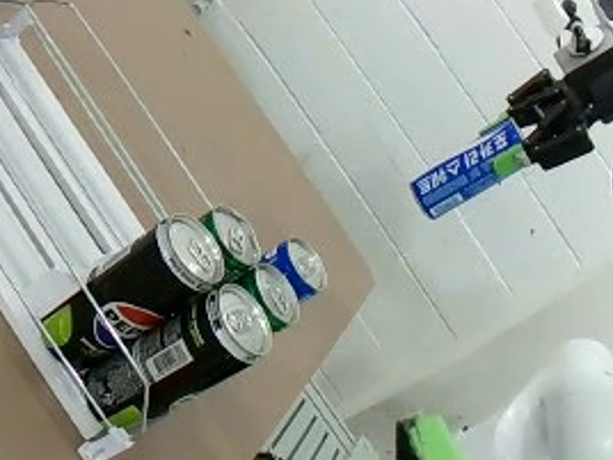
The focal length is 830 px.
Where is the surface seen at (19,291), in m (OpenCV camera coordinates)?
(-0.209, 0.047, 0.582)

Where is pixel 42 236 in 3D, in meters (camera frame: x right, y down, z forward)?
(-0.208, 0.006, 0.635)

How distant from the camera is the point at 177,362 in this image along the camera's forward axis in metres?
0.536

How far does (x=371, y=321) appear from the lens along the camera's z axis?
226.4 cm

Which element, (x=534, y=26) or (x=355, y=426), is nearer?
(x=534, y=26)

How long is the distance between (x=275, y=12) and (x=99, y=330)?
5.727 feet

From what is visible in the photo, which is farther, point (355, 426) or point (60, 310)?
point (355, 426)

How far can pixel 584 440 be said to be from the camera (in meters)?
0.890

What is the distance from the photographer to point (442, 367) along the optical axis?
2217mm

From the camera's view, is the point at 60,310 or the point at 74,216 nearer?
the point at 60,310

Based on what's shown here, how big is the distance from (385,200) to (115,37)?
132.5 centimetres

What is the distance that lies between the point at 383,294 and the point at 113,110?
1.481 metres

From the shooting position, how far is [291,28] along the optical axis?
2.161 meters

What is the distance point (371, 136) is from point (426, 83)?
20.1 centimetres

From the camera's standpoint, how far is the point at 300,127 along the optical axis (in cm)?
221.6

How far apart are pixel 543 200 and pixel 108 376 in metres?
1.666

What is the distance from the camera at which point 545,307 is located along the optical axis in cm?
209.7

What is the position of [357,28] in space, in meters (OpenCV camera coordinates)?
(0.140, -0.519, 2.109)

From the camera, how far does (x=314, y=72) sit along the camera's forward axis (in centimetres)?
217.1

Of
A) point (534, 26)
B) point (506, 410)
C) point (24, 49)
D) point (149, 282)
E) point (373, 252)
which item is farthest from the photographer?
point (373, 252)

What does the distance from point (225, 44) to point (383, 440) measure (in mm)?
1193

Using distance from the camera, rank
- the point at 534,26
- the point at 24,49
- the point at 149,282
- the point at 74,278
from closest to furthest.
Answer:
the point at 149,282, the point at 74,278, the point at 24,49, the point at 534,26

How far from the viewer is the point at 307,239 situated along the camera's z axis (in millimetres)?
1086
